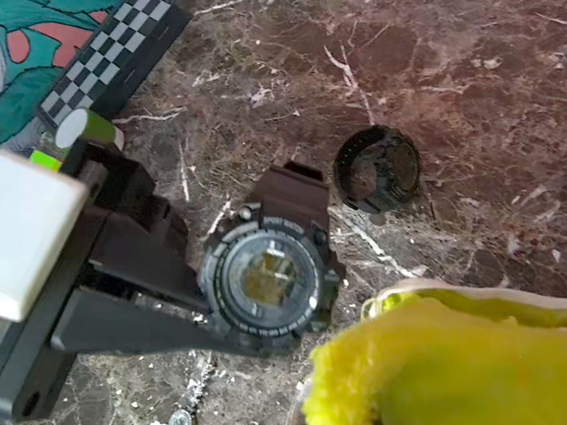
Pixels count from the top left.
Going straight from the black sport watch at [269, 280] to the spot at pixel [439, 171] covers 26.1 centimeters.
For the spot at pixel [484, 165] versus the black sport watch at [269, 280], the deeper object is the spot at pixel [484, 165].
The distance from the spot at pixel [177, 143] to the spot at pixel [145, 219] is 36.1 centimeters.
